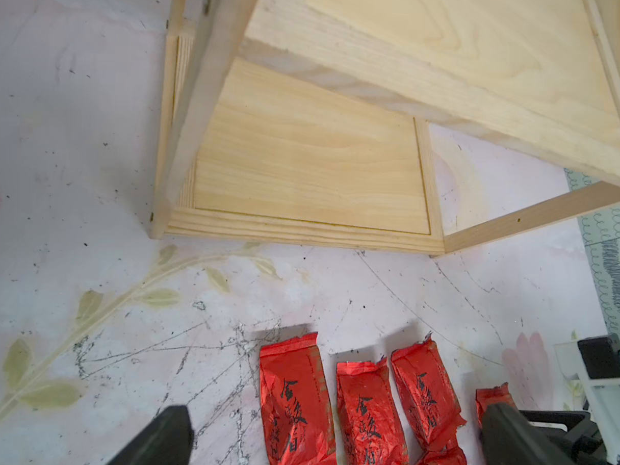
Would cropping away the right half of the photo leave the red foil sachet at (430,399) in it?
Answer:
no
In the camera view, which side of the red foil sachet at (430,399), left or right, faces toward the gripper?
Answer:
left
